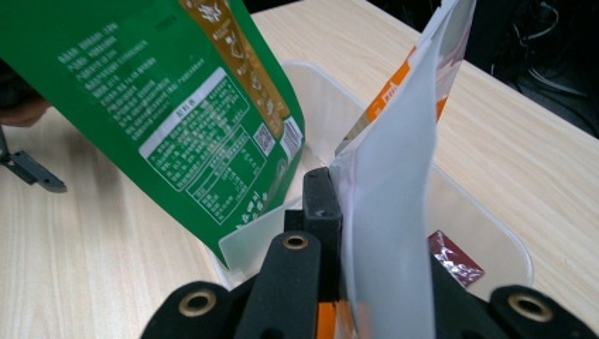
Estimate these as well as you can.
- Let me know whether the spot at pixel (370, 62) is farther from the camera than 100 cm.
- No
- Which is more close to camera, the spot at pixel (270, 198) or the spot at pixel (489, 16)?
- The spot at pixel (270, 198)
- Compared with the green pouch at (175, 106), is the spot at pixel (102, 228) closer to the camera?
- No
